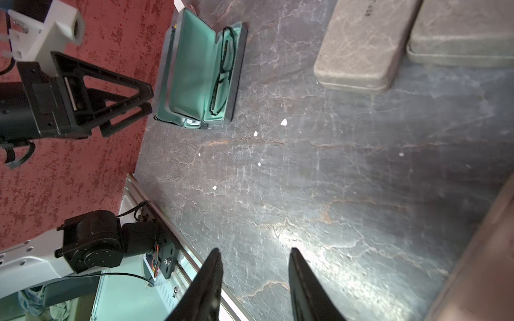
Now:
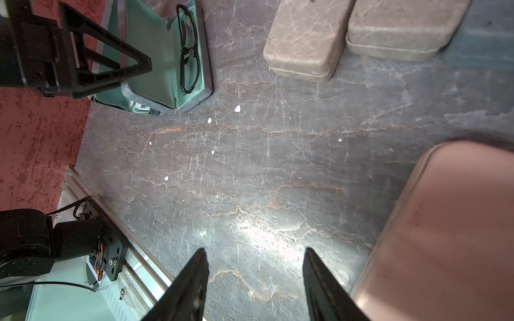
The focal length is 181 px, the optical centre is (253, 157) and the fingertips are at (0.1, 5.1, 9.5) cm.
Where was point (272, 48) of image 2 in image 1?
[323, 64]
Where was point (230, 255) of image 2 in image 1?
[279, 266]
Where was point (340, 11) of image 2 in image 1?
[401, 22]
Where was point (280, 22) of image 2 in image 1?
[331, 38]
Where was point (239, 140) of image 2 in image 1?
[286, 153]
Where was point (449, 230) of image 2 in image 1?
out of view
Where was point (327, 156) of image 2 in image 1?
[387, 171]
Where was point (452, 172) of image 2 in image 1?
out of view
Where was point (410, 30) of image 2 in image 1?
[492, 36]
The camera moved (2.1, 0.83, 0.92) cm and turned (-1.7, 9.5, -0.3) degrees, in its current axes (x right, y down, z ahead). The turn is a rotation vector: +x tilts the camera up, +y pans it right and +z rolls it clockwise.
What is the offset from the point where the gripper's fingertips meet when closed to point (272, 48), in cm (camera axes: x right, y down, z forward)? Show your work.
In image 1: (323, 64)
Lens distortion: small
Without the rotation = (323, 64) rotated by (1.7, -9.5, 0.3) degrees = (292, 62)
Parallax in x = 292 - 272 = 20 px
Pixels from centre = 292 - 253 = 39 px
Depth = (focal length · move right - pixels from centre · move ahead) / parallax = (181 · 2.1 - 39 · 0.92) / 20 = (380.1 - 35.88) / 20 = 344.22 / 20 = 17.2 cm
Right of the camera ≈ 1.8 cm
Down from the camera ≈ -9.7 cm
Offset = (right, down, depth) - fingertips = (1.8, -9.7, 17.2) - (0.1, 5.1, 9.5) = (1.7, -14.8, 7.7) cm
Between the fingers? no
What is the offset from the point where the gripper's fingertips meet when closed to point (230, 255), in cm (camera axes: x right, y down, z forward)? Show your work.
In image 1: (279, 266)
Lens distortion: small
Without the rotation = (279, 266) rotated by (1.7, -9.5, 0.3) degrees = (248, 258)
Parallax in x = 248 - 230 = 18 px
Pixels from centre = 248 - 253 = -5 px
Depth = (focal length · move right - pixels from centre · move ahead) / parallax = (181 · 2.1 - (-5) · 0.92) / 18 = (380.1 - (-4.6)) / 18 = 384.7 / 18 = 21.4 cm
Right of the camera ≈ -2.7 cm
Down from the camera ≈ 10.8 cm
Offset = (right, down, depth) - fingertips = (-2.7, 10.8, 21.4) - (0.1, 5.1, 9.5) = (-2.8, 5.7, 11.9) cm
Between the fingers? no
